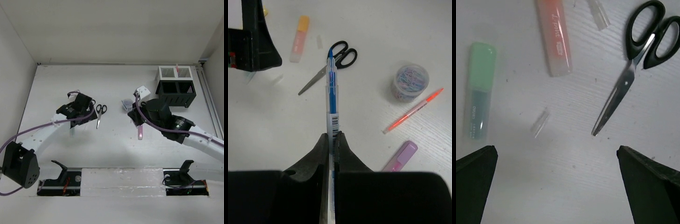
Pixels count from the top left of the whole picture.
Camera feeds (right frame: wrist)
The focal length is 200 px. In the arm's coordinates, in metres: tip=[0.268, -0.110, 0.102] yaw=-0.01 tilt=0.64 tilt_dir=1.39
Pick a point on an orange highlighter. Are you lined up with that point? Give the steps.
Orange highlighter: at (554, 36)
Spot straight below the gripper: (550, 121)
Gap right in the image: about 0.006 m
Gap up in the image: about 0.091 m
Image right, in the arm's axes = (cos(yaw), sin(yaw)) = (cos(-0.01), sin(-0.01)) = (1.000, -0.010)
Image up, in the arm's axes = (-sin(yaw), cos(yaw)) = (0.010, 1.000)
Move = gap right * image right + gap up * image up = 0.006 * (1.000, -0.010) + 0.091 * (0.010, 1.000) = (0.007, 0.091) m
Target = tip + move = (0.268, -0.110) + (0.007, 0.091) = (0.275, -0.019) m
Length of the move = sqrt(0.007^2 + 0.091^2) = 0.091 m
Lined up (within 0.02 m)? 0.091 >= 0.02, so no
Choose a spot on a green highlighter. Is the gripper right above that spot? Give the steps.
Green highlighter: at (480, 89)
Spot straight below the gripper: (550, 121)
Gap right in the image: about -0.070 m
Gap up in the image: about 0.040 m
Image right, in the arm's axes = (cos(yaw), sin(yaw)) = (cos(-0.01), sin(-0.01)) = (1.000, -0.010)
Image up, in the arm's axes = (-sin(yaw), cos(yaw)) = (0.010, 1.000)
Move = gap right * image right + gap up * image up = -0.070 * (1.000, -0.010) + 0.040 * (0.010, 1.000) = (-0.070, 0.041) m
Target = tip + move = (0.268, -0.110) + (-0.070, 0.041) = (0.198, -0.069) m
Length of the move = sqrt((-0.070)^2 + 0.041^2) = 0.081 m
Lined up (within 0.02 m)? 0.081 >= 0.02, so no
